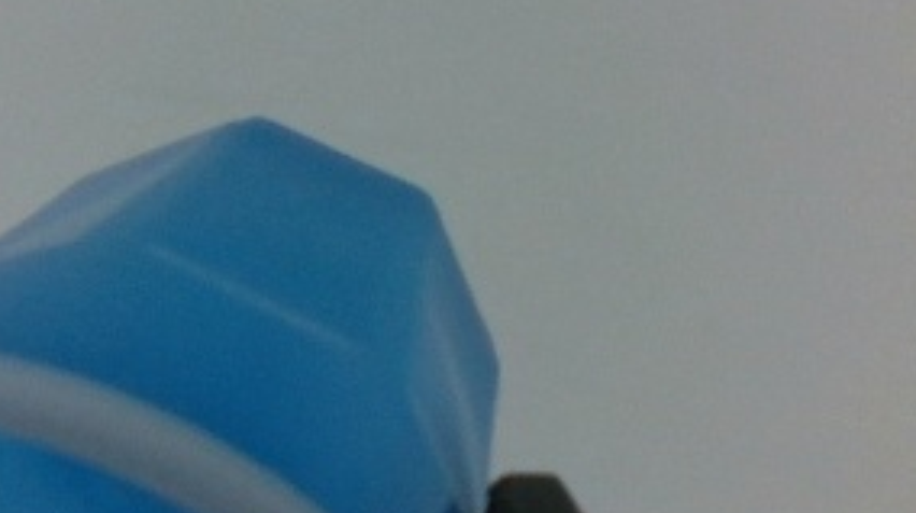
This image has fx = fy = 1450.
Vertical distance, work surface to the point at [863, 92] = 0.0 centimetres
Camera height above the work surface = 23.8 centimetres
